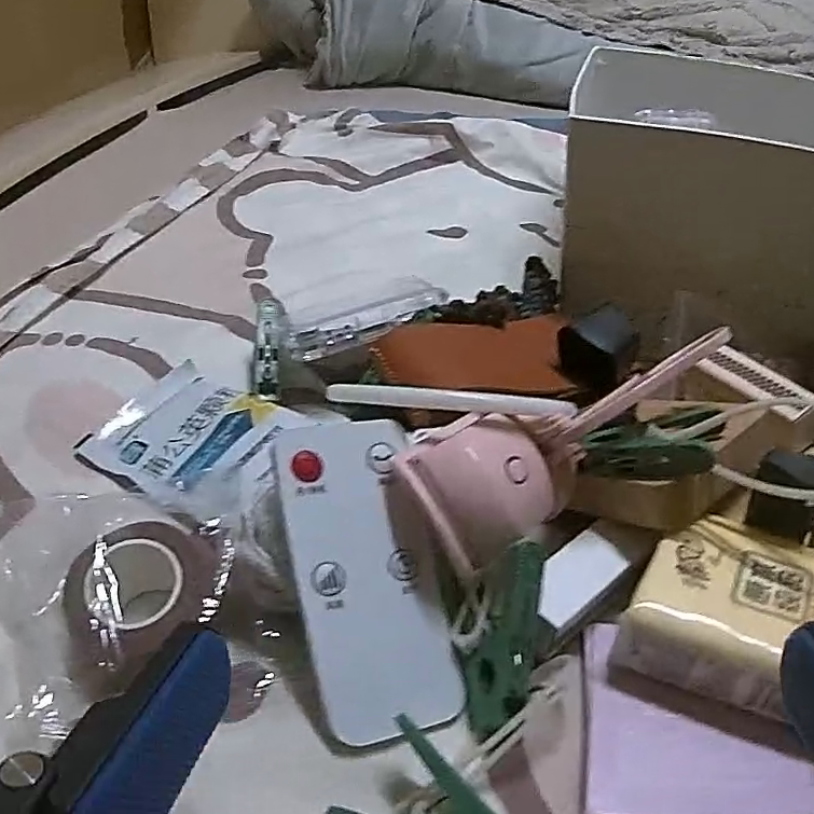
Input: After rotating the image 180 degrees, is the lilac notepad on the right or left of the white remote?
Options: left | right
Output: left
Input: To grab the white remote from the side while staying clear of the lilac notepad, approach from its left or right side, camera's view?
Options: right | left
Output: left
Input: If a loop walks image rows from top to bottom, which of the white remote or the lilac notepad does it hit last?
Options: the lilac notepad | the white remote
Output: the lilac notepad
